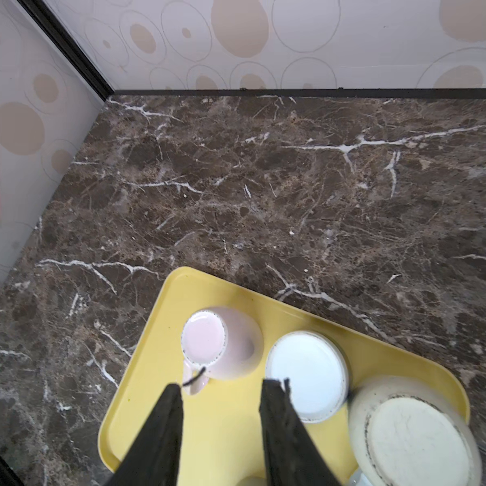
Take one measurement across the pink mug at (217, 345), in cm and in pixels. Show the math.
Physical size ≈ 7.8 cm
Opposite edges: (203, 309), (230, 379)
Size in pixels = sqrt((230 - 203)^2 + (379 - 309)^2) = 75 px
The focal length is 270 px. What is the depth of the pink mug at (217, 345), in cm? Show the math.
Depth = focal length * physical size / size in pixels = 270 * 7.8 / 75 = 28.1 cm
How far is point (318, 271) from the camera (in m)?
0.366
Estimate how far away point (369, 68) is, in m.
0.442
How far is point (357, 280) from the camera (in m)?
0.345
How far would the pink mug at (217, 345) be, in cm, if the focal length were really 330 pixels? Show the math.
Depth = focal length * physical size / size in pixels = 330 * 7.8 / 75 = 34.3 cm
